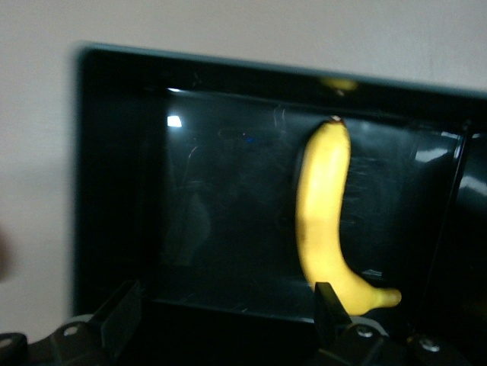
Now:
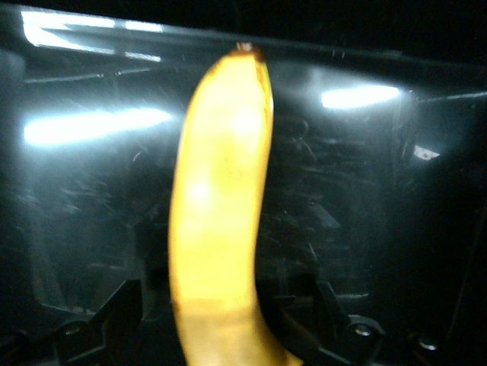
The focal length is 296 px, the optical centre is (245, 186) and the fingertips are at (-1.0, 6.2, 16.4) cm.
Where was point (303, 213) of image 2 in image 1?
[356, 196]
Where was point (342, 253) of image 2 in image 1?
[376, 217]
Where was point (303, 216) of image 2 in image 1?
[356, 198]
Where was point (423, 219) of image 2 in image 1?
[418, 199]
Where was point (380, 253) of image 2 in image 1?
[395, 217]
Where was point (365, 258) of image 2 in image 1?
[388, 219]
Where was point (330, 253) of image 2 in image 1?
[370, 217]
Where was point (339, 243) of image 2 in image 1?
[375, 212]
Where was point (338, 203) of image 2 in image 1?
[375, 191]
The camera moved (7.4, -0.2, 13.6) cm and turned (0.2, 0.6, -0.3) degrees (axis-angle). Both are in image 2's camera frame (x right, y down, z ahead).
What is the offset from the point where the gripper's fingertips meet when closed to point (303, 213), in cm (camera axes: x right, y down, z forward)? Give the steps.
Same point in image 1: (356, 196)
Lens distortion: small
With the camera's turn undone = (356, 196) rotated by (-0.2, -0.6, 0.3) degrees = (352, 198)
Parallax in x = 352 - 303 = 49 px
Pixels from centre = 352 - 245 = 107 px
Depth = (focal length * move right - pixels from centre * move ahead) / parallax = (296 * 7.4 - 107 * 13.6) / 49 = (2190.4 - 1455.2) / 49 = 735.2 / 49 = 15.0 cm
Right of the camera = (x - centre x) * depth / focal length = (303 - 245) * 15.0 / 296 = 2.9 cm
Down from the camera = (y - centre y) * depth / focal length = (213 - 186) * 15.0 / 296 = 1.4 cm
Offset = (right, down, depth) - fingertips = (2.9, 1.4, 15.0) - (-1.0, 6.2, 16.4) = (3.9, -4.8, -1.4) cm
Would closing now pinch that exact spot? no
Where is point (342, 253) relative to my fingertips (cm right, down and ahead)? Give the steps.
Same point in image 1: (376, 217)
Lens distortion: small
With the camera's turn undone = (376, 217) rotated by (-0.2, -0.6, 0.3) degrees = (372, 219)
Parallax in y = 219 - 253 = -34 px
Pixels from centre = 219 - 186 = 33 px
Depth = (focal length * move down - pixels from centre * move ahead) / parallax = (296 * (-0.2) - 33 * 13.6) / (-34) = (-59.2 - 448.8) / (-34) = -508 / (-34) = 14.9 cm
Right of the camera = (x - centre x) * depth / focal length = (342 - 245) * 14.9 / 296 = 4.9 cm
Down from the camera = (y - centre y) * depth / focal length = (253 - 186) * 14.9 / 296 = 3.4 cm
Offset = (right, down, depth) - fingertips = (4.9, 3.4, 14.9) - (-1.0, 6.2, 16.4) = (5.9, -2.8, -1.5) cm
Would closing now pinch that exact spot? no
